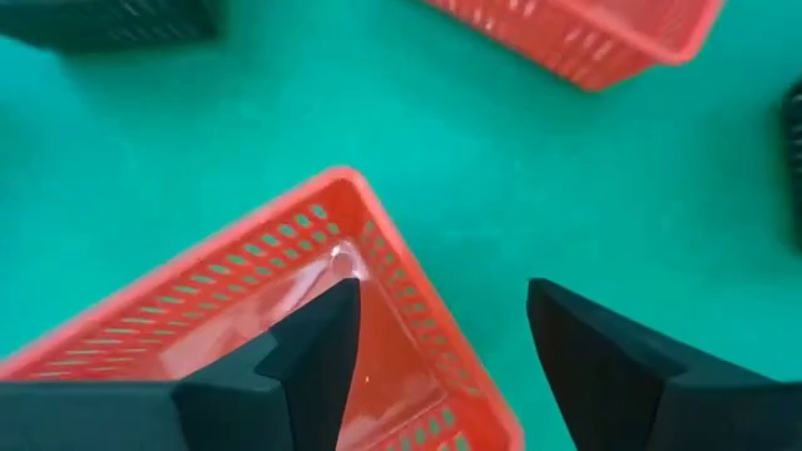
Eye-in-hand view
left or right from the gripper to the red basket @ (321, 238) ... left
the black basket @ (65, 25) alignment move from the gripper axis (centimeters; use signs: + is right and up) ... -15.8, 7.9
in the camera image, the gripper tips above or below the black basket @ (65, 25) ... below
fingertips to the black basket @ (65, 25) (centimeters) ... 20.2
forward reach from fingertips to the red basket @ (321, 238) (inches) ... 2.9
